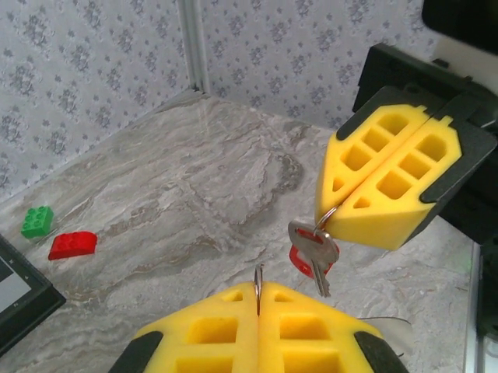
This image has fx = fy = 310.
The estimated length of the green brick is 5.2 cm.
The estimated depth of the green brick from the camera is 47.9 cm.
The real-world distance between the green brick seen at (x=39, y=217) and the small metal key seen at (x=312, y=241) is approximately 50.2 cm.
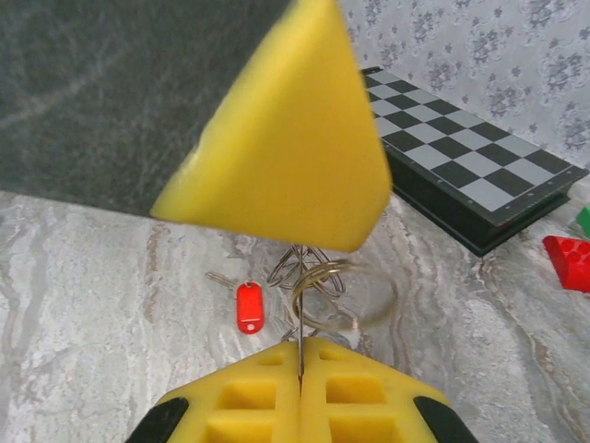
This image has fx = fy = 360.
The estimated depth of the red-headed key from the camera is 31.0 cm.
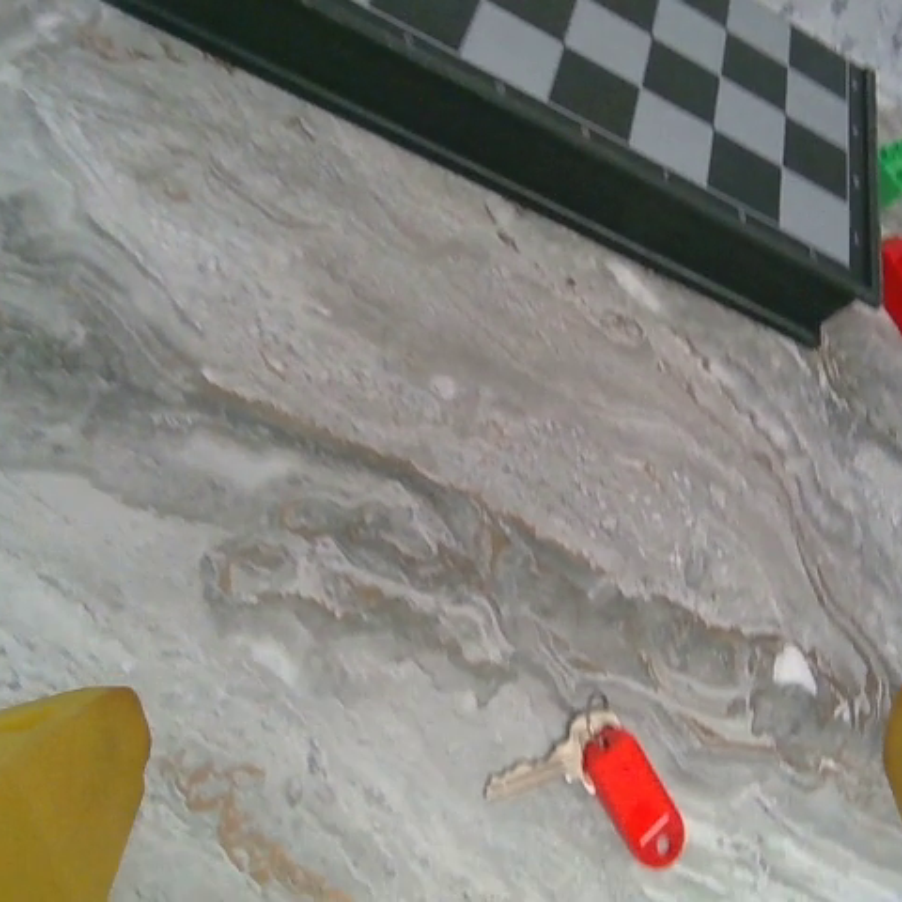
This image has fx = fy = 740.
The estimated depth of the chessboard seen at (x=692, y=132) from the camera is 33.5 cm.
